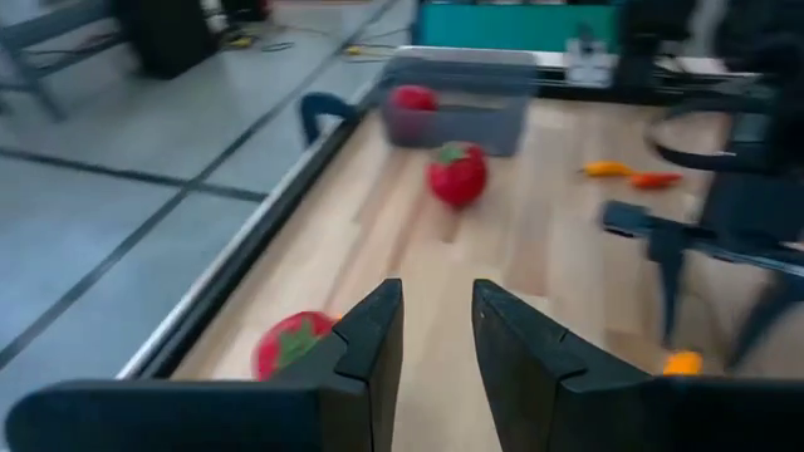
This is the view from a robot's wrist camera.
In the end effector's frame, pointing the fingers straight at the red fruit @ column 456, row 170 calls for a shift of 1.6 inches right and 1.1 inches down.
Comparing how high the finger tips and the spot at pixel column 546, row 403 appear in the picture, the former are higher.
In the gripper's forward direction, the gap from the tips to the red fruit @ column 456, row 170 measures 12.1 inches.
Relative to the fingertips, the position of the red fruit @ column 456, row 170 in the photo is higher.
